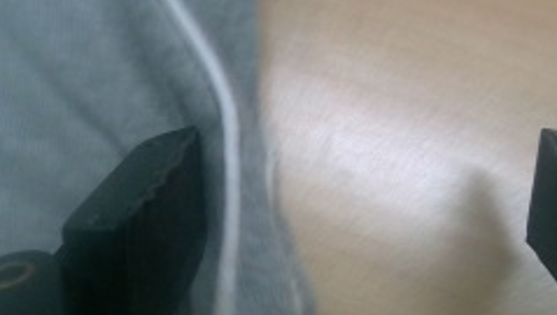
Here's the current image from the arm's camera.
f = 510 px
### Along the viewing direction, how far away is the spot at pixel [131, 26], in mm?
110 mm.

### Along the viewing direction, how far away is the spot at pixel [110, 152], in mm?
103 mm.

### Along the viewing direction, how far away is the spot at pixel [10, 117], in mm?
105 mm.

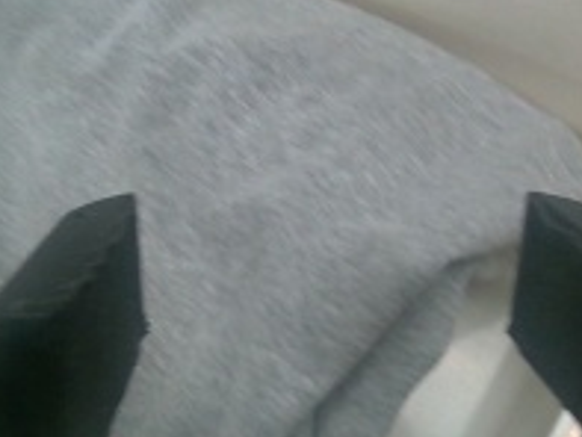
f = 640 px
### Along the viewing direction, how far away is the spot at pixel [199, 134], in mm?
181 mm.

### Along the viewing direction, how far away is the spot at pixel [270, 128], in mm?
175 mm.

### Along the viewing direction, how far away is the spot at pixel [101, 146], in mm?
192 mm.

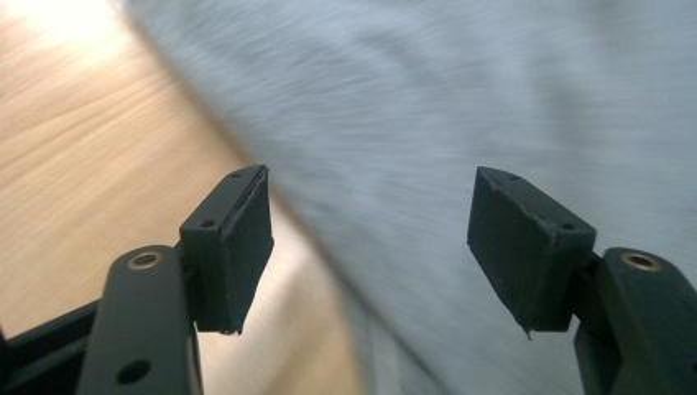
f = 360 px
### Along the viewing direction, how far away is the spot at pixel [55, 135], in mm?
163 mm.

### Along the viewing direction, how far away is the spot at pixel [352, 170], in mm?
165 mm.

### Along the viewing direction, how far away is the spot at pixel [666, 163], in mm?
177 mm.

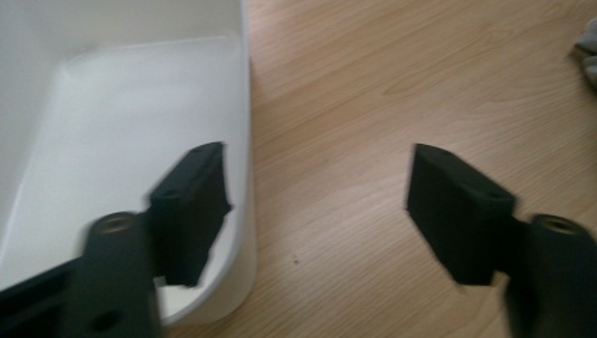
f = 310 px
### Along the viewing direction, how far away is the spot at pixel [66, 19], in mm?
281 mm.

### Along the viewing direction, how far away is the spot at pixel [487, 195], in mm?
72 mm.

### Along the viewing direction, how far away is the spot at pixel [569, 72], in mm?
273 mm.

